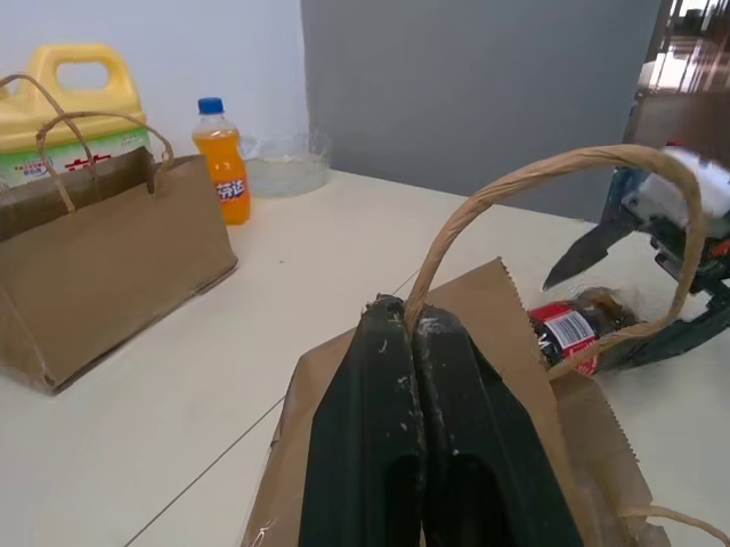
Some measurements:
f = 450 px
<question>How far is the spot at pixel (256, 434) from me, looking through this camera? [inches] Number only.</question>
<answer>12.3</answer>
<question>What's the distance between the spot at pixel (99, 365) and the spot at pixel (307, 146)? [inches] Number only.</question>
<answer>21.6</answer>
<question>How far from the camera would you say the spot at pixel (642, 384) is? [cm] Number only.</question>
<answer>34.2</answer>
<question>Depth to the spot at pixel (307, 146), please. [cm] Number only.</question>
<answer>81.1</answer>
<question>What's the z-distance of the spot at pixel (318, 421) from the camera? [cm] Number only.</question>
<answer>6.6</answer>
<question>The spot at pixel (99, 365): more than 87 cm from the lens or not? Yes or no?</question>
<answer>no</answer>
